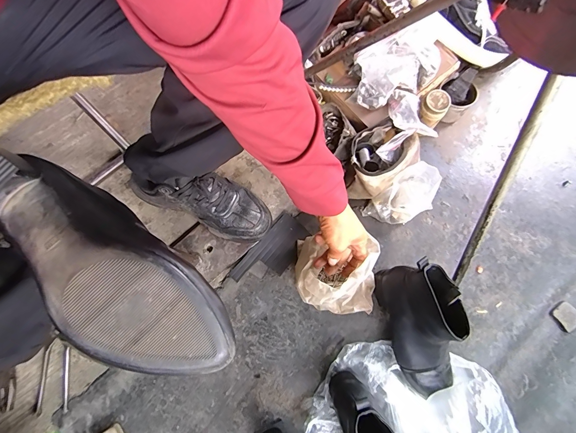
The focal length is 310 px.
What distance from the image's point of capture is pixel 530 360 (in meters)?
0.547

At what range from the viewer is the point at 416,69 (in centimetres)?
57.3

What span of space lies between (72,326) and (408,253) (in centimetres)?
53.5

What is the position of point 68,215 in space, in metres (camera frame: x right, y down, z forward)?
(-0.156, -0.001, 0.221)

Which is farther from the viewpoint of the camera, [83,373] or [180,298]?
[83,373]

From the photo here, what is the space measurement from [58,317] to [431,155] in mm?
646

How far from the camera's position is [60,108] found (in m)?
0.611

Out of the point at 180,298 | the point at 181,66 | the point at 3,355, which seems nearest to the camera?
the point at 180,298

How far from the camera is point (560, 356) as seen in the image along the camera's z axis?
546 mm

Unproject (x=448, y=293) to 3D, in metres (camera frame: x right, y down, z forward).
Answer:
(0.238, 0.114, 0.460)

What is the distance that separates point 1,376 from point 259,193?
0.520 metres

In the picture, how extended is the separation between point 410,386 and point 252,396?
10.42 inches

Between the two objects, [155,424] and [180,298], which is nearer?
[180,298]

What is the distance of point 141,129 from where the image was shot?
0.634 metres

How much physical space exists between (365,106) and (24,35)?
0.481 meters

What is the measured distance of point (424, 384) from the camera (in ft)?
1.663

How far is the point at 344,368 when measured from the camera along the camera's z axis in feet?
1.735

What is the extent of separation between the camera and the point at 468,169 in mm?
620

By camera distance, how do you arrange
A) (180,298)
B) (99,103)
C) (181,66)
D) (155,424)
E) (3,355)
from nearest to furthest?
(180,298) < (181,66) < (3,355) < (155,424) < (99,103)

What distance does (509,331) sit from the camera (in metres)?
0.553

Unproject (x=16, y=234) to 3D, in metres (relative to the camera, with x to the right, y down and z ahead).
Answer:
(-0.192, 0.013, 0.220)

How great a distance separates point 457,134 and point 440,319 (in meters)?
0.404

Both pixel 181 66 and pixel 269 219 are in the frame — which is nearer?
pixel 181 66
